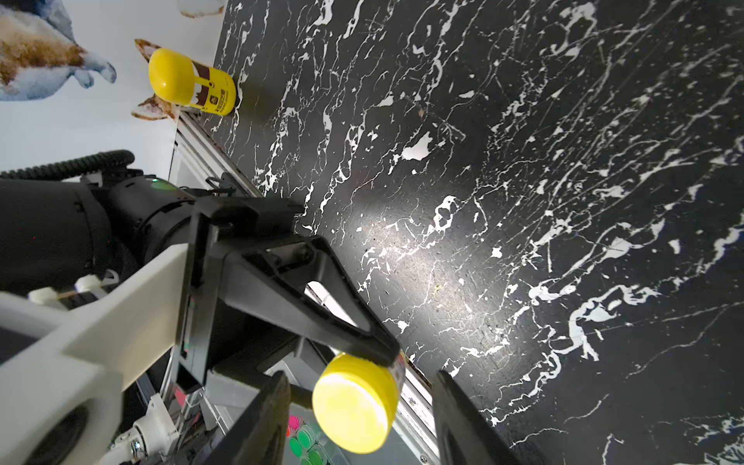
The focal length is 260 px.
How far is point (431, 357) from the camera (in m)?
0.347
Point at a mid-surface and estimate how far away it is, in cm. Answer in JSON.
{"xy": [505, 149], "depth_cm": 27.5}
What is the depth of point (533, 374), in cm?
28.6
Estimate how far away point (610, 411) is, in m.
0.255
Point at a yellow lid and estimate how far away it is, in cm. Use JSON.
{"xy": [355, 394], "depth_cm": 9.9}
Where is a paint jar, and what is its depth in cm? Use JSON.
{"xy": [187, 83], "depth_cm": 42.1}
